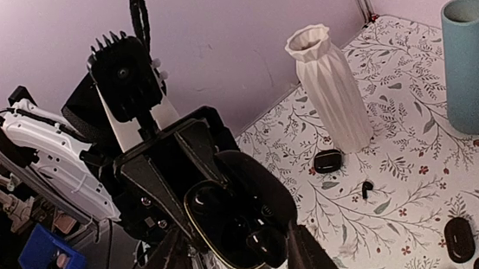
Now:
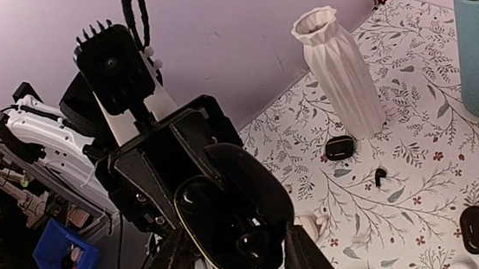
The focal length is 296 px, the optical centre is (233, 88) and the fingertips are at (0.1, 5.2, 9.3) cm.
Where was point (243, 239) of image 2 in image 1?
[252, 236]
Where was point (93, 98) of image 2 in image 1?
[100, 105]
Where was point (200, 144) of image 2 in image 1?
[205, 151]
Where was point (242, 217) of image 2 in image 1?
[248, 217]
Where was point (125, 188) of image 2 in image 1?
[129, 193]
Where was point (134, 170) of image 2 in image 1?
[141, 175]
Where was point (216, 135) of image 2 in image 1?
[217, 144]
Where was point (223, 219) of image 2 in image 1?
[232, 219]
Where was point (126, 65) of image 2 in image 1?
[137, 75]
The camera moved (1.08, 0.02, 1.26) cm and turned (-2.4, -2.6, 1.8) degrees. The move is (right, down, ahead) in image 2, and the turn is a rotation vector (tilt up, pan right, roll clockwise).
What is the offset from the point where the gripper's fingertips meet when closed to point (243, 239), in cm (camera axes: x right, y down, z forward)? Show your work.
In image 1: (252, 236)
Lens distortion: too large to triangulate
Depth by eye: about 9.3 cm
Right of the camera: about 0.4 cm
Down from the camera: about 5.2 cm
Offset = (right, down, depth) - fingertips = (0.4, 5.2, 9.3) - (0.1, 5.2, 9.3) = (0.3, 0.0, 0.0) cm
Would the fingertips close on that exact spot? yes
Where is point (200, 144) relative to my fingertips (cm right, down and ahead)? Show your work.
In image 1: (205, 151)
Lens distortion: small
With the camera's turn undone = (205, 151) rotated by (2.4, 2.6, -1.8) degrees = (220, 139)
Shift in x = 220 - 200 = 20 px
Pixels from centre = 220 - 233 = -13 px
Depth = (focal length * move right - pixels from centre * move ahead) / shift = (296 * 1.08 - (-13) * 1.26) / 20 = (319.68 - (-16.38)) / 20 = 336.06 / 20 = 16.8 cm
Right of the camera = (x - centre x) * depth / focal length = (200 - 233) * 16.8 / 296 = -1.9 cm
Down from the camera = (y - centre y) * depth / focal length = (144 - 88) * 16.8 / 296 = 3.2 cm
Offset = (right, down, depth) - fingertips = (-1.9, 3.2, 16.8) - (0.1, 5.2, 9.3) = (-2.0, -2.0, 7.5) cm
Would the fingertips close on that exact spot? no
